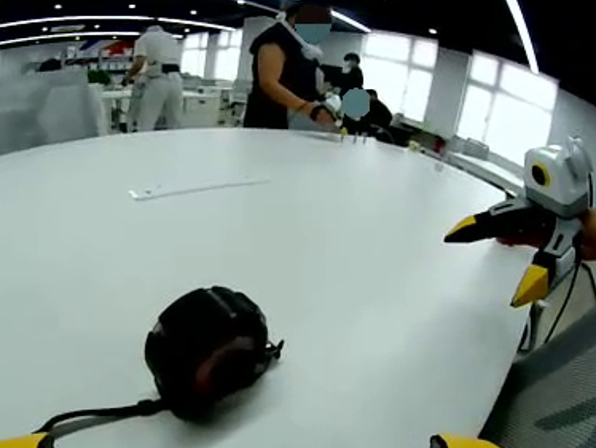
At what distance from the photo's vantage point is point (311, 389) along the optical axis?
0.834ft

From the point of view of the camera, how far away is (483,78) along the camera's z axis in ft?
16.254

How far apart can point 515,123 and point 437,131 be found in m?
1.501

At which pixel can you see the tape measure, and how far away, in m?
[211, 351], 0.185 m

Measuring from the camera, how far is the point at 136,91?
233.2cm

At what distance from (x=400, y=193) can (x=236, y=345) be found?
2.660ft

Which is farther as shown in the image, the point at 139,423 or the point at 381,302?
the point at 381,302

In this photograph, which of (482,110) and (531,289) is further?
(482,110)

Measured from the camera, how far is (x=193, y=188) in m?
0.621

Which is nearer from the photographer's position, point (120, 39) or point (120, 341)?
point (120, 341)

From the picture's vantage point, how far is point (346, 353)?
30.4 cm

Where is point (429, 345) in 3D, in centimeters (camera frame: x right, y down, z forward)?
(15.2, 12.9, 34.2)

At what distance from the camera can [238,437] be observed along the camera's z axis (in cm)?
19.8

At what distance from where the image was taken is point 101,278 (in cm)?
32.6

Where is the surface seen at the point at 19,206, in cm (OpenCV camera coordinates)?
(-48.1, -5.7, 44.5)

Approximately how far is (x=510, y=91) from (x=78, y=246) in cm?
634.3

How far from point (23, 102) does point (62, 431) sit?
1199mm

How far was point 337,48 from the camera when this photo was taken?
21.089ft
